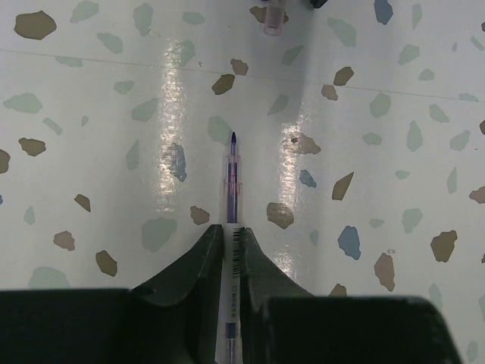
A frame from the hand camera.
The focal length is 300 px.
Distance from the jaw tips to the thin white pen at pixel x=231, y=178 along the approach axis, in inches? Digits only. -> 1.0
